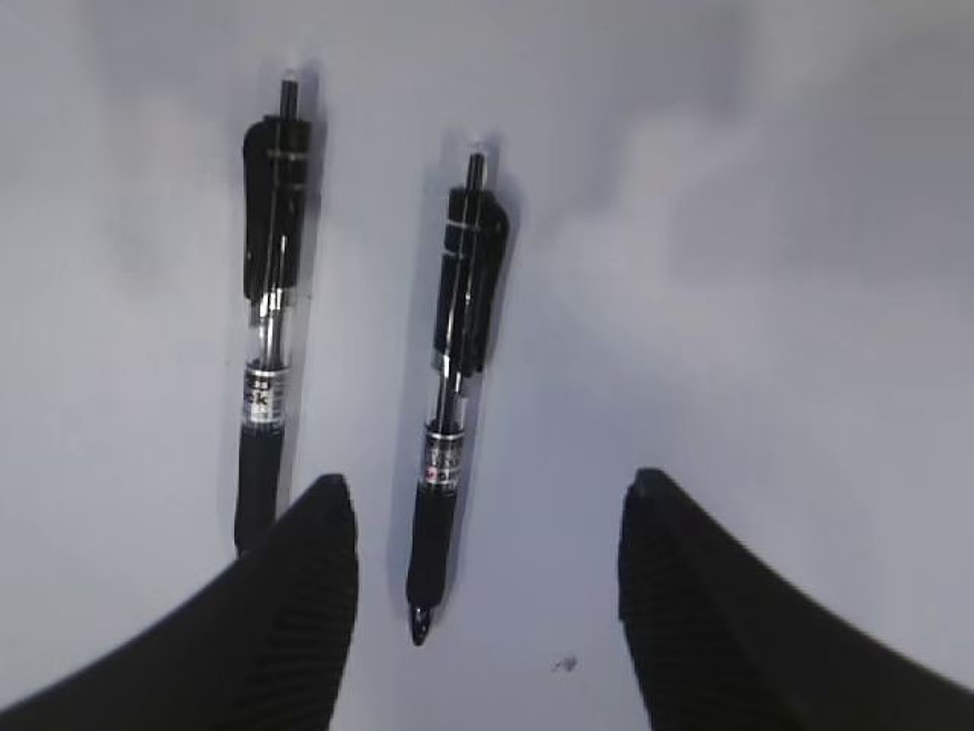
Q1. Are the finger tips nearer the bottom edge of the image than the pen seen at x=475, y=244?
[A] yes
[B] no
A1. [A] yes

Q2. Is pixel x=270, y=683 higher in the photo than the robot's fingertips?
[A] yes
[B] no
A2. [B] no

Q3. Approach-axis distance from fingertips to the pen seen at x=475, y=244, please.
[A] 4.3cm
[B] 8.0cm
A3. [B] 8.0cm

